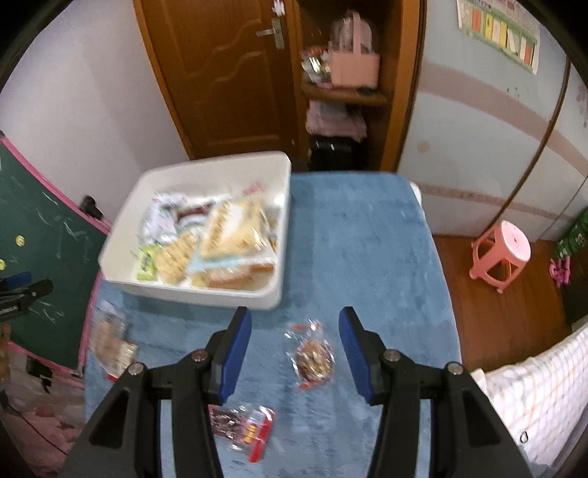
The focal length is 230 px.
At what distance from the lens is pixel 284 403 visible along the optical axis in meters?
0.242

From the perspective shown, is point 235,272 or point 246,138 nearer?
point 235,272

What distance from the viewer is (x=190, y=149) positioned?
1.446 meters

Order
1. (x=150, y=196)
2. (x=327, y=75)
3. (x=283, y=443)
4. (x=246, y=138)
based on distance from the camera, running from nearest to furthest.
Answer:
(x=283, y=443) → (x=150, y=196) → (x=327, y=75) → (x=246, y=138)

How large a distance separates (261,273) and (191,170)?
10.22 inches

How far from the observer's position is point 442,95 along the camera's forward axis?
0.469 m

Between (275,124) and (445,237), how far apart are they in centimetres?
127.4

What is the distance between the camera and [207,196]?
0.434m

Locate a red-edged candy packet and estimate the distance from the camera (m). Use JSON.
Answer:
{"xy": [244, 428], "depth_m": 0.217}

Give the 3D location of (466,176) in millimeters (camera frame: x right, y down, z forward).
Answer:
(753, -335, 732)

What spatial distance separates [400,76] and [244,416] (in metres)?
0.844

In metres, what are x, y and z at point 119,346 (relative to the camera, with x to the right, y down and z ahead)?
(-0.295, 0.158, 0.270)

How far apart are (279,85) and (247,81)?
0.625 feet

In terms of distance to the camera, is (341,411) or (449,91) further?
(449,91)

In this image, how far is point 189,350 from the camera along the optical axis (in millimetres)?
284

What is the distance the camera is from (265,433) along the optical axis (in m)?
0.215

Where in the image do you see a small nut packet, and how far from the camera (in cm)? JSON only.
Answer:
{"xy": [311, 355], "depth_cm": 25.0}

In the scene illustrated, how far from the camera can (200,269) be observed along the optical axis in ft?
0.962

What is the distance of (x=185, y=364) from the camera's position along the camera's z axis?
0.228ft
